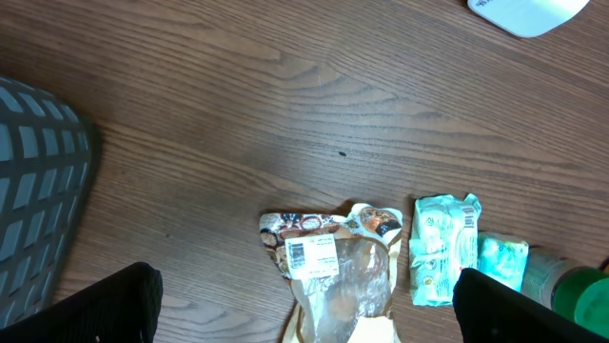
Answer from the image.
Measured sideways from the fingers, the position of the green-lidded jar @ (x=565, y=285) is 0.257 meters to the right.
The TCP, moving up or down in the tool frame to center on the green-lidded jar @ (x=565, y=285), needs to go 0.161 meters down.
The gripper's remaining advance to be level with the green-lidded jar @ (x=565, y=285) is 0.153 meters.
